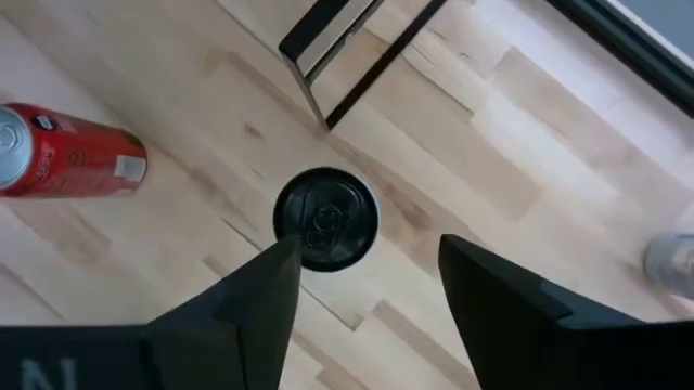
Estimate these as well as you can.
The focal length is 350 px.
planar TCP move to the silver can at (670, 263): 26.7 cm to the right / 10.6 cm down.
the red can at (65, 152) distance (gripper tips): 24.3 cm.
end effector approach offset of the silver can at (670, 263): 16.1 cm.
